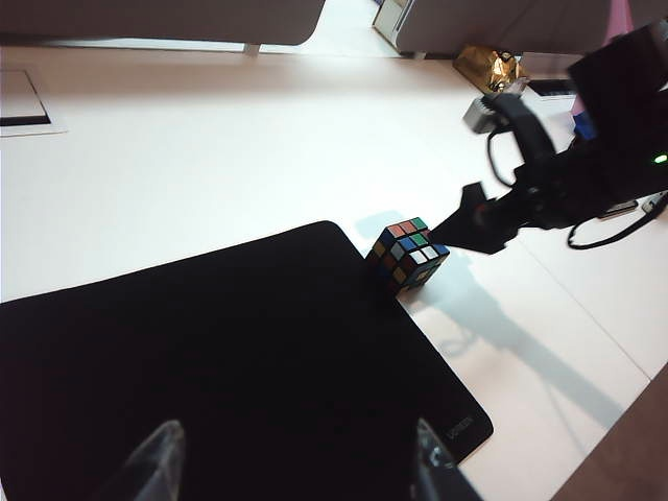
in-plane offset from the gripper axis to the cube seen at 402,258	0.068 metres to the right, 0.169 metres down
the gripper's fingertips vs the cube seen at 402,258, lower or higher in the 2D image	lower
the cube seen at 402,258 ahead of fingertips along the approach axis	0.370 metres
